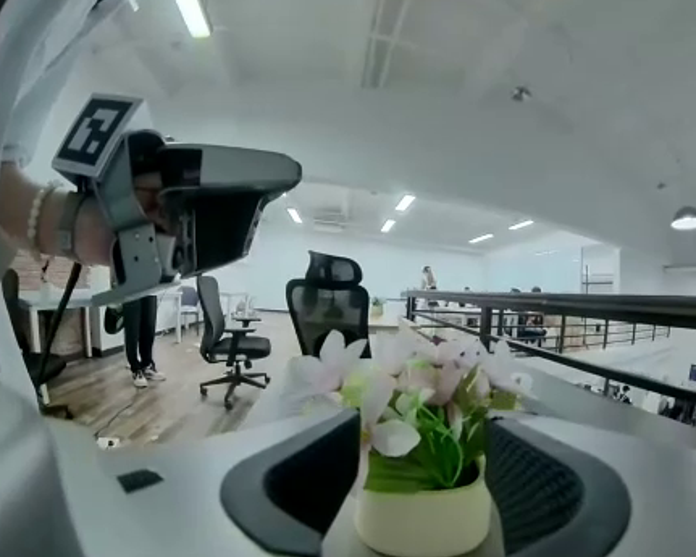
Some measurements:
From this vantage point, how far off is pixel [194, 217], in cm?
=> 20.4cm
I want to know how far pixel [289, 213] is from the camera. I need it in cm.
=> 641.1cm
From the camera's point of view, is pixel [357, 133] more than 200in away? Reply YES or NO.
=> NO
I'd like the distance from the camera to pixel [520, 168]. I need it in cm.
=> 256.3cm
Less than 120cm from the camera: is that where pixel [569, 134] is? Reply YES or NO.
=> NO
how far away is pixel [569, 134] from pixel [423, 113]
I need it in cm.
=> 224.4cm
